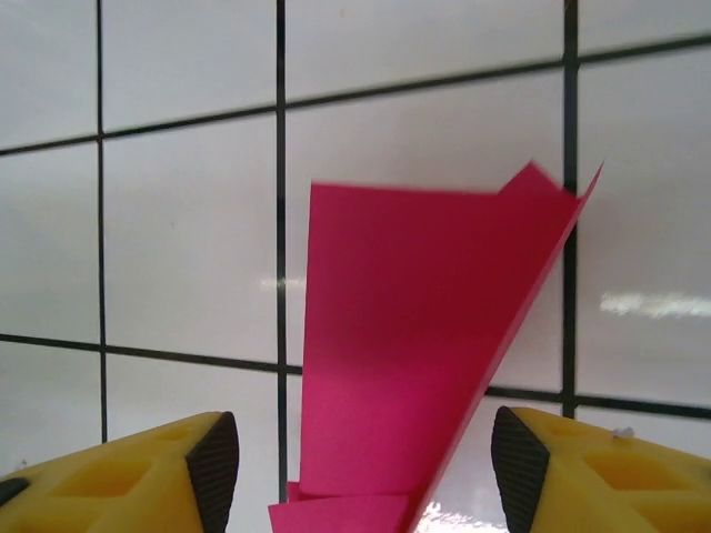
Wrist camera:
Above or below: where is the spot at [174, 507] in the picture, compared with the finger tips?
below

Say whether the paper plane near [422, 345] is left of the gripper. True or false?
false

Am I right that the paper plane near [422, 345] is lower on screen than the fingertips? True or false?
false

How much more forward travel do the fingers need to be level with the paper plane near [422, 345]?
approximately 4 centimetres

